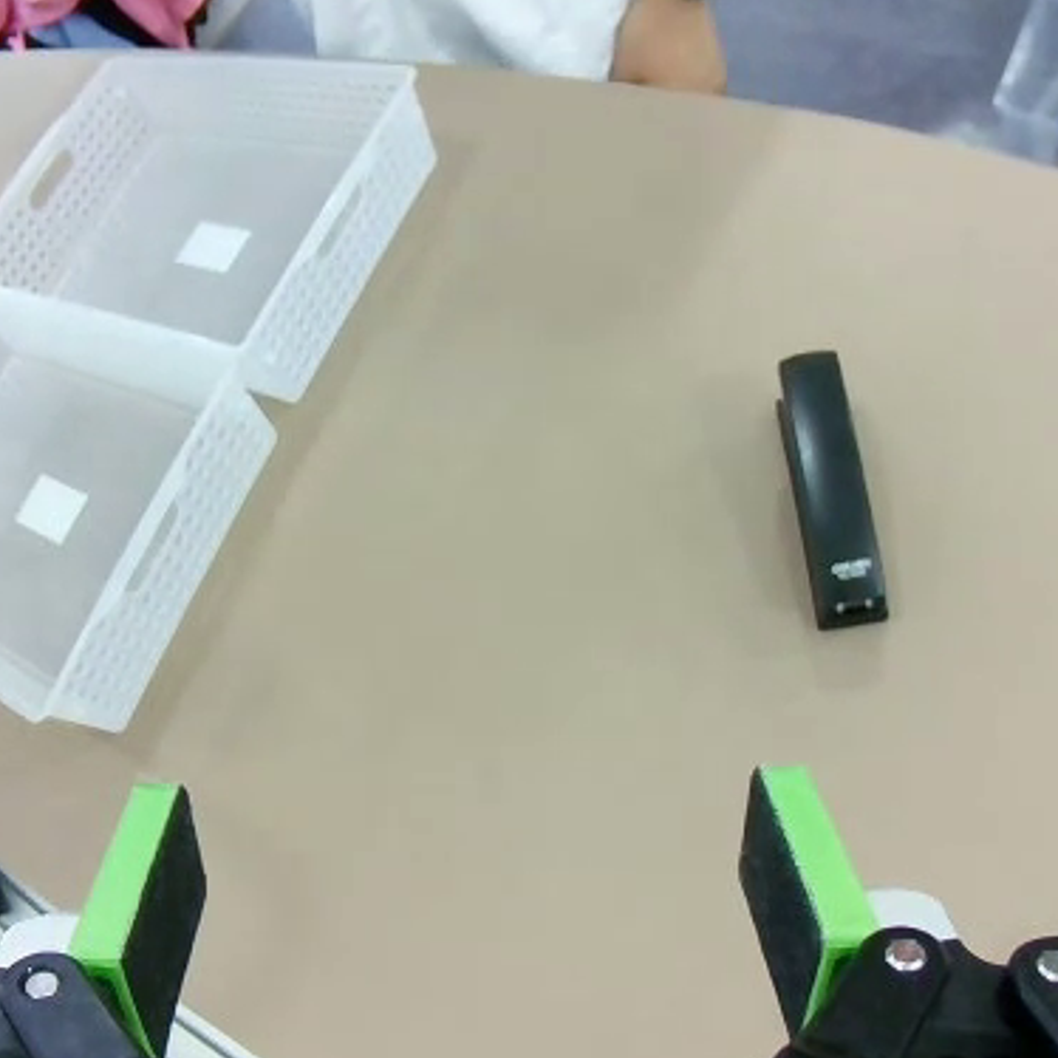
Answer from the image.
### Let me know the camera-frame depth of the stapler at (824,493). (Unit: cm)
about 42.1 centimeters

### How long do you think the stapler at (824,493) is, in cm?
about 11.9 centimeters

